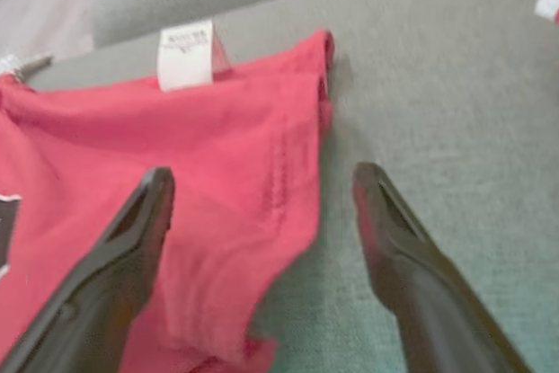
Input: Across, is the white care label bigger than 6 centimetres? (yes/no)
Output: no
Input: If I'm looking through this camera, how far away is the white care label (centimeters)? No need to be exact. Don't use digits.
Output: twenty centimetres
